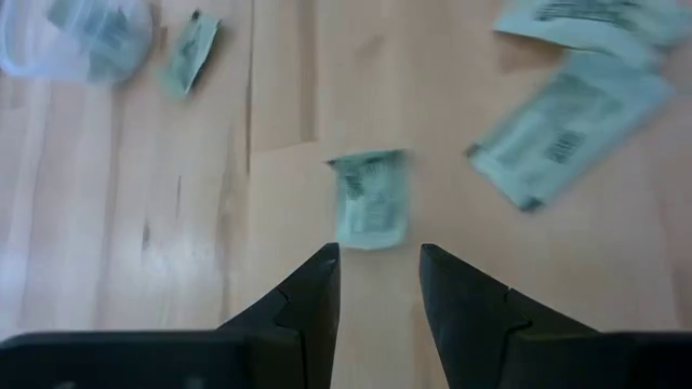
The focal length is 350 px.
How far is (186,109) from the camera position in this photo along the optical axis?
0.225 meters

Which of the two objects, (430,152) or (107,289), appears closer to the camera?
(430,152)

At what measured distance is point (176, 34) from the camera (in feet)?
0.796

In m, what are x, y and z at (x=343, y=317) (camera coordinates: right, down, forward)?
(-0.003, 0.053, 0.156)

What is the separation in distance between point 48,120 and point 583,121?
39.1cm

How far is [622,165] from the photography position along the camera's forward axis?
12.1 cm

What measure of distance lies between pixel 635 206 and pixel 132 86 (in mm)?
304

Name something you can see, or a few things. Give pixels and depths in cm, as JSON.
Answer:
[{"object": "packet", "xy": [371, 199], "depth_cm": 15.7}]

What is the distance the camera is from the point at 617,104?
122 mm

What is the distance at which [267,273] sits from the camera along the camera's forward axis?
178 millimetres

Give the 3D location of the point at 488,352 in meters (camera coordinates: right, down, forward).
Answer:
(0.026, 0.029, 0.065)

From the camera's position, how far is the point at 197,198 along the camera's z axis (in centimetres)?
20.8

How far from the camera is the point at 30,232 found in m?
0.284

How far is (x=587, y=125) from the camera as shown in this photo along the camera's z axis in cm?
12.6

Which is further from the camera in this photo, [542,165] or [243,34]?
[243,34]

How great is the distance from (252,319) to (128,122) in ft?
0.816

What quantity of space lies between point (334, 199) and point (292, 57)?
0.283 feet

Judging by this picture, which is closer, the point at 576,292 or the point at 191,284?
the point at 576,292
